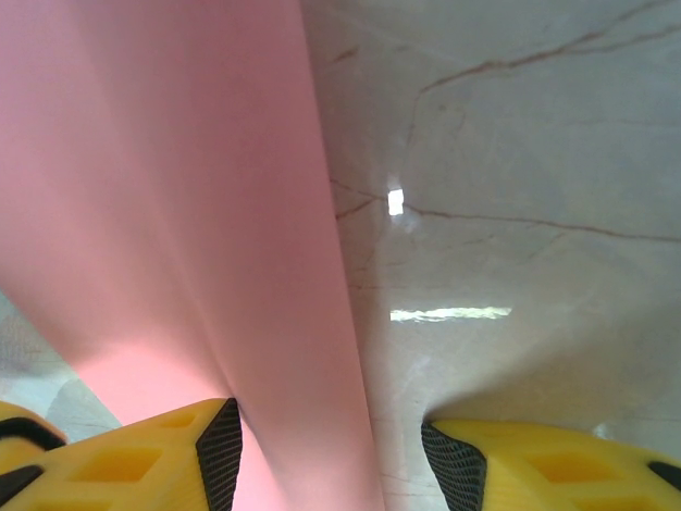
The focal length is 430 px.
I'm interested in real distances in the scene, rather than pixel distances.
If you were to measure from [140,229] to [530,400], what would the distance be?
0.067 m

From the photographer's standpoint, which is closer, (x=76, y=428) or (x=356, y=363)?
(x=356, y=363)

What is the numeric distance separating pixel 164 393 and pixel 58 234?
0.049 meters

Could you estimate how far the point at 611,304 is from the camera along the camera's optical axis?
5.2 cm

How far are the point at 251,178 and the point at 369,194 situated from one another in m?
0.014

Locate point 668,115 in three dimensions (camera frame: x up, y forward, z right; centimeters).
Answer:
(1.2, 3.7, 2.8)

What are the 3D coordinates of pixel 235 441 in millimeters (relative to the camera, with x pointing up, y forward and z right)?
(-40, 90, -22)

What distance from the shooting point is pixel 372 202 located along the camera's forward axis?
50 millimetres

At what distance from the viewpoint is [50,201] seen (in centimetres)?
6.6

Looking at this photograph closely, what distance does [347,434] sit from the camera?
8.9cm

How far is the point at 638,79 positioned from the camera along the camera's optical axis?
36mm

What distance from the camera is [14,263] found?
3.22 inches

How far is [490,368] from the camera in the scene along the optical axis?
0.216 ft

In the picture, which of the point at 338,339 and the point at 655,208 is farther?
the point at 338,339

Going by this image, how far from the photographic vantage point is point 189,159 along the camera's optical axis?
0.052m

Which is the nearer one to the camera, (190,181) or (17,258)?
(190,181)

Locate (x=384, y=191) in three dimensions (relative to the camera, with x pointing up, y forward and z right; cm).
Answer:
(0.7, 4.9, 0.5)

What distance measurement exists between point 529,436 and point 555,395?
0.40 inches

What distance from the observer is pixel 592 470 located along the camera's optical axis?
0.210ft

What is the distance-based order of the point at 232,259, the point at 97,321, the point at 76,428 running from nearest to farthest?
the point at 232,259, the point at 97,321, the point at 76,428

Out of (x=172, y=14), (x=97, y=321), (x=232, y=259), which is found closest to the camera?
(x=172, y=14)
